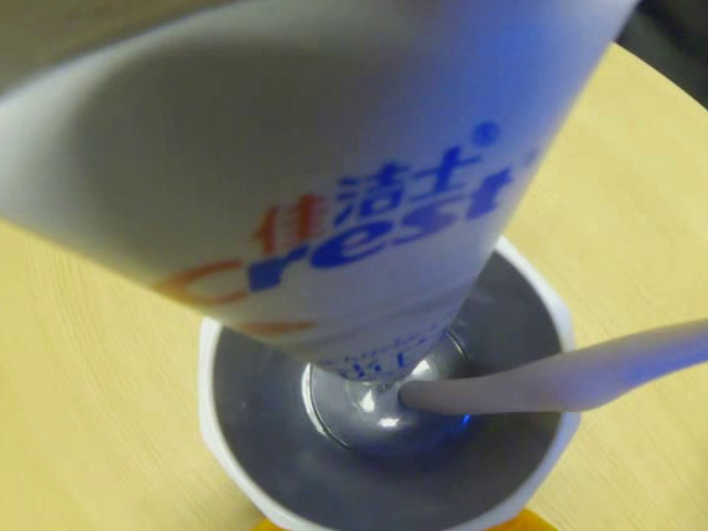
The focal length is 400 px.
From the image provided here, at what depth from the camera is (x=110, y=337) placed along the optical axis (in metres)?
0.30

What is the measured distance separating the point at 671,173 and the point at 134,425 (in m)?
0.60

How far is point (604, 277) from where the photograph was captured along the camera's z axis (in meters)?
0.28

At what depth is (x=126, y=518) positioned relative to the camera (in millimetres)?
228

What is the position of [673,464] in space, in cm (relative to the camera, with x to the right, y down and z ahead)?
(25.2, 17.4, 19.3)

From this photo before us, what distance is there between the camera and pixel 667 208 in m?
0.30

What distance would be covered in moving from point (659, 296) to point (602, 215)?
3.83 inches

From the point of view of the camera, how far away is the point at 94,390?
278 millimetres

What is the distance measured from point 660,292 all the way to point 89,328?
516 mm

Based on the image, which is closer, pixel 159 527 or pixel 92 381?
pixel 159 527

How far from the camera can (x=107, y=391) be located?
0.910 ft

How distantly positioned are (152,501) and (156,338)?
0.16 m

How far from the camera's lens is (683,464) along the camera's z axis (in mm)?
191

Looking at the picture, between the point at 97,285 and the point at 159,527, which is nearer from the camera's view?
the point at 159,527

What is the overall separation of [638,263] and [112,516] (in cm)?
53.7

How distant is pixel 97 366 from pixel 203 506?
0.546 ft

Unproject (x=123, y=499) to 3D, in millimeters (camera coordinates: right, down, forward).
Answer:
(-210, 215, 236)

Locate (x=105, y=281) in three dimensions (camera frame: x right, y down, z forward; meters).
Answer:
(-0.237, 0.010, 0.319)

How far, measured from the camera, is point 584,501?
197 millimetres

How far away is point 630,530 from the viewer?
177 millimetres
